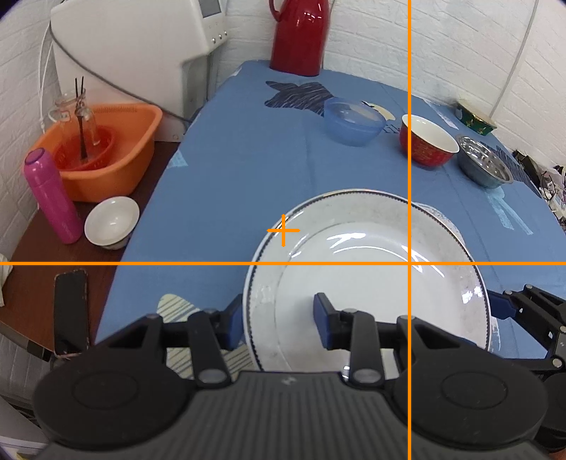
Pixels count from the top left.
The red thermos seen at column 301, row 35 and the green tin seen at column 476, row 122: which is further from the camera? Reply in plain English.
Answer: It would be the green tin.
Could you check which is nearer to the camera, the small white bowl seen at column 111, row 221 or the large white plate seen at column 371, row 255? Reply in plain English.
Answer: Closer: the large white plate
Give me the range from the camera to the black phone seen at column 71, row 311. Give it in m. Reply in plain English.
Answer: Around 0.302 metres.
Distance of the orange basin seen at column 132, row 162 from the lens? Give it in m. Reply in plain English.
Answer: Around 0.418 metres.
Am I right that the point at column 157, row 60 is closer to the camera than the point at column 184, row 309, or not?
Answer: no
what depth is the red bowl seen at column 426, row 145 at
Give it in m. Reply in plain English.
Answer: It's 0.342 metres away.
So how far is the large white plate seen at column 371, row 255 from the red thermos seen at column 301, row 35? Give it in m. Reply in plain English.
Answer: Around 0.604 metres, point to point.
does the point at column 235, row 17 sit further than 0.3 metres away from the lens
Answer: yes
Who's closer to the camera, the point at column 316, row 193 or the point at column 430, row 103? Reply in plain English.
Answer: The nearer one is the point at column 316, row 193.
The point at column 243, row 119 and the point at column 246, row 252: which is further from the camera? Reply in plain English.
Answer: That would be the point at column 243, row 119.
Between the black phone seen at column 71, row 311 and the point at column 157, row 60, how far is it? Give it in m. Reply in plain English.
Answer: Just about 0.535 metres.
